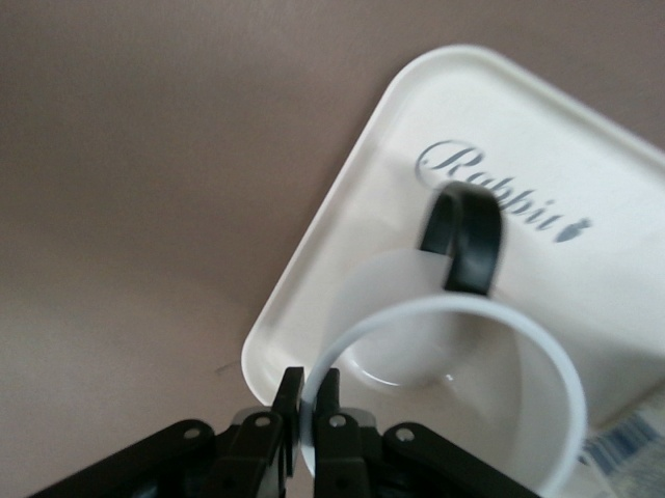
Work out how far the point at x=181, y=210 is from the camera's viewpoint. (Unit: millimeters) 229 millimeters
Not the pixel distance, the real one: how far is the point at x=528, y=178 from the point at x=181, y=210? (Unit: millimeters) 184 millimeters
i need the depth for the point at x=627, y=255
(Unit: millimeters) 189 millimeters
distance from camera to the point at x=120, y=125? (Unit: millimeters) 223 millimeters
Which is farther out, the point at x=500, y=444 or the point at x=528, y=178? The point at x=528, y=178
